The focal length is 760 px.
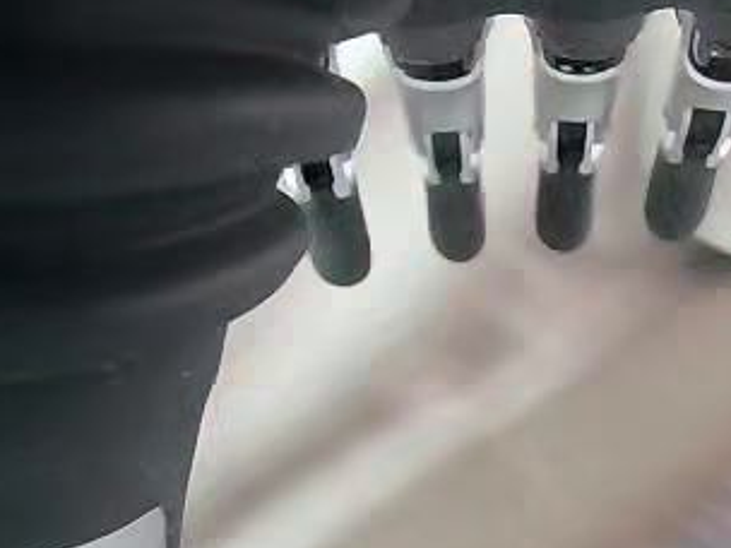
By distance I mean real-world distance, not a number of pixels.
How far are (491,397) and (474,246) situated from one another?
0.219 m

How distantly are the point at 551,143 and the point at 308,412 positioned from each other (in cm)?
23.9

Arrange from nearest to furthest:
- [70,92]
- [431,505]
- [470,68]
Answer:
[70,92] < [470,68] < [431,505]

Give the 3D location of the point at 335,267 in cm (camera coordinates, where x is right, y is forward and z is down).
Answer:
(-0.6, 15.7, -0.1)

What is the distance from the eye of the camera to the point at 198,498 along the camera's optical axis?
35.1 cm

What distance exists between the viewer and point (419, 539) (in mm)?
348

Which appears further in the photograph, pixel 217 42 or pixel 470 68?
pixel 470 68

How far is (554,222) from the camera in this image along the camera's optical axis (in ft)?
0.555

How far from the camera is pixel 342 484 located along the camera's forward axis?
0.359 m

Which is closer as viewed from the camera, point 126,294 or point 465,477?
point 126,294

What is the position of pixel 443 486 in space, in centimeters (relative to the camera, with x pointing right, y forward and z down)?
(3.8, 35.8, 10.4)

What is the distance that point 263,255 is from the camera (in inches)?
2.76

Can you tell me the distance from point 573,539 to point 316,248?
0.892 ft

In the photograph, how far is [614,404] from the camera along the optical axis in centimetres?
37.5

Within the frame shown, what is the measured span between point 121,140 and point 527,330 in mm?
349

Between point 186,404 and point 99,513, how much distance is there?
0.011m

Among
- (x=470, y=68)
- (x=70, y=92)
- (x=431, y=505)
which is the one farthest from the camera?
(x=431, y=505)

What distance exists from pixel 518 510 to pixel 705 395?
12.4cm

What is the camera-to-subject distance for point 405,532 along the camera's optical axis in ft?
1.146

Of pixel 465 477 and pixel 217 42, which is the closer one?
pixel 217 42

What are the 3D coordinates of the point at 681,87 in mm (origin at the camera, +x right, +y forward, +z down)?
(57, 135, -34)

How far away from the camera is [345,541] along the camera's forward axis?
34.8cm

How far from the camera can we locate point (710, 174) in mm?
154
